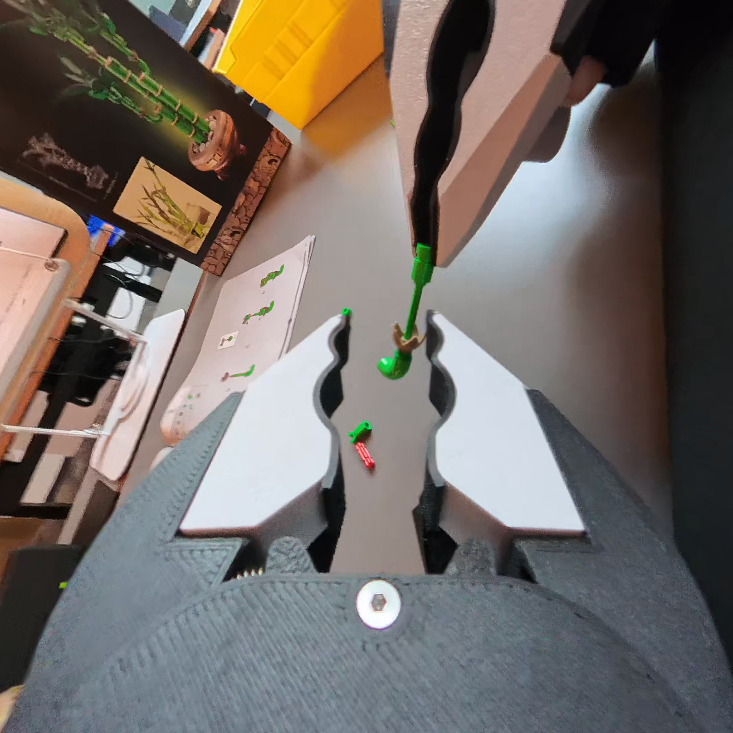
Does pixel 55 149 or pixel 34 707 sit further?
pixel 55 149

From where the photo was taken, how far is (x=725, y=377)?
0.091m

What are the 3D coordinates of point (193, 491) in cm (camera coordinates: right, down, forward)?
(-3.3, 2.3, 7.4)

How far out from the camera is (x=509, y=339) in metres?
0.161

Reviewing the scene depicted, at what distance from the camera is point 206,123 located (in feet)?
1.294

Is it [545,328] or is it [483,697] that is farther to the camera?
[545,328]

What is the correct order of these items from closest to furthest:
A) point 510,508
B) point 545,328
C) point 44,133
point 510,508
point 545,328
point 44,133

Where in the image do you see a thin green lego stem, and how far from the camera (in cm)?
(413,305), 14.1 cm

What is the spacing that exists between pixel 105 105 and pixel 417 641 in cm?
48.4

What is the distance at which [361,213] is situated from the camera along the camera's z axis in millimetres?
283

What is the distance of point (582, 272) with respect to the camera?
0.146m

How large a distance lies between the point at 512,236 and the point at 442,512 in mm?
153

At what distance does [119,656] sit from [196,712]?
0.043 feet

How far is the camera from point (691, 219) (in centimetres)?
10.7

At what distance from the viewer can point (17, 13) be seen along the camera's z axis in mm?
305

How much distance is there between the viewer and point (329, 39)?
0.342 meters

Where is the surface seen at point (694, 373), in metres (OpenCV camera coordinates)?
(0.093, 0.002, 0.098)

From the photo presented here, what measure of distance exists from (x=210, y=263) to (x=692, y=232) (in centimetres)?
45.7
